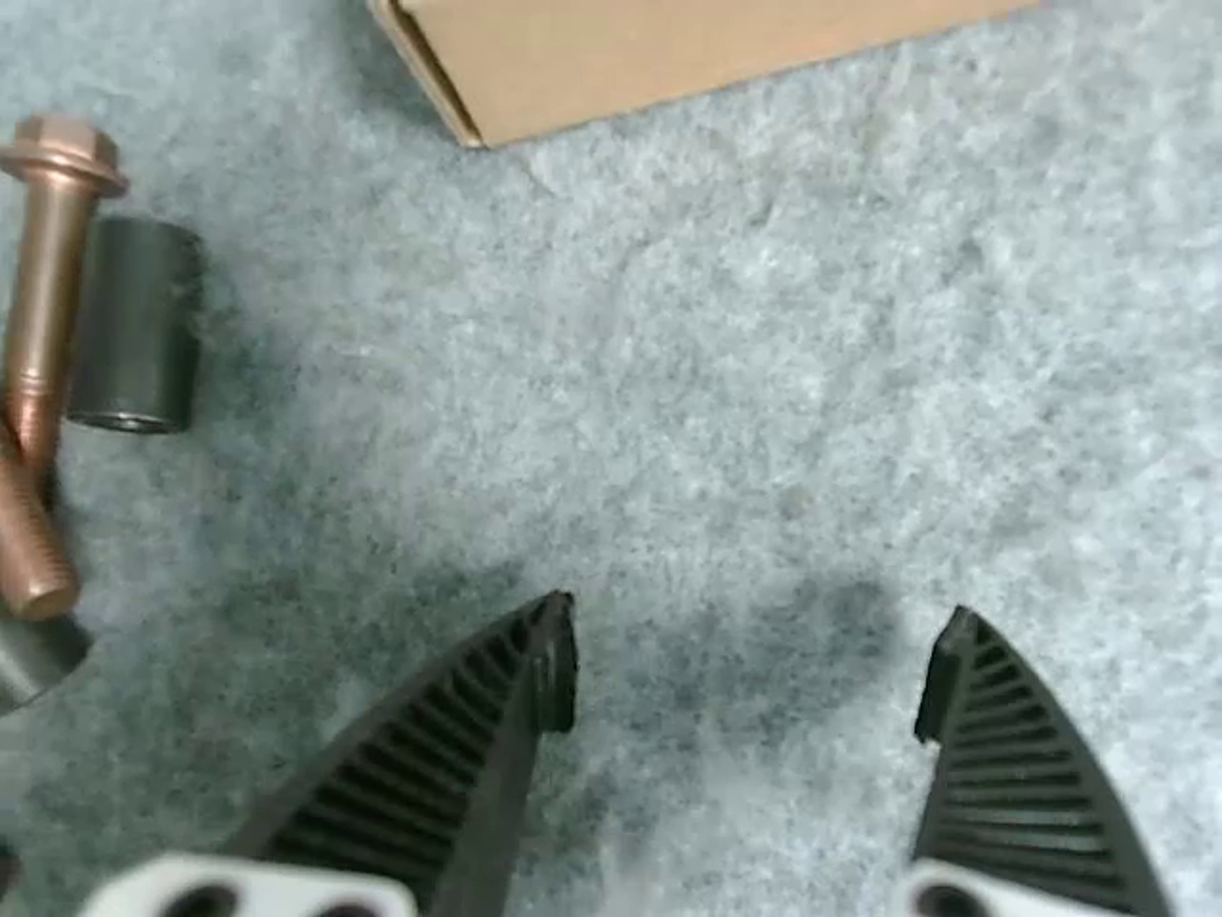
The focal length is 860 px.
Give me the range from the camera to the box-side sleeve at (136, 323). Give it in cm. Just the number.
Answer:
14.2
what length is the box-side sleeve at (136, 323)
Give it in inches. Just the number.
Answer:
1.4
